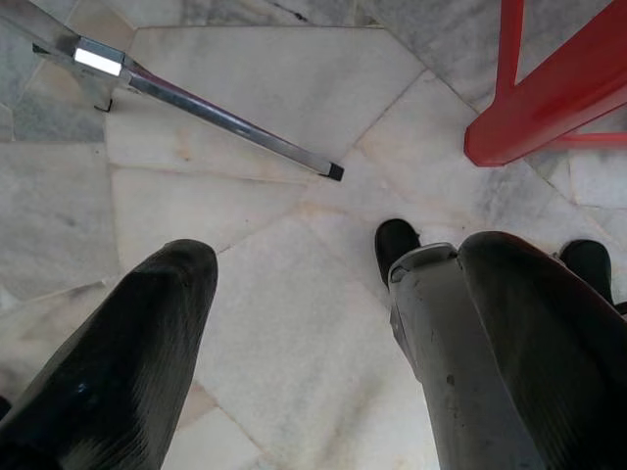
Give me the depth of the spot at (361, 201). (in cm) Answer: Approximately 63.3 cm.
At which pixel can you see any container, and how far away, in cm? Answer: I can't tell, because I don't see any container.
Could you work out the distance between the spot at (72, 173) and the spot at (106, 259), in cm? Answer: It comes to 15.7 cm.
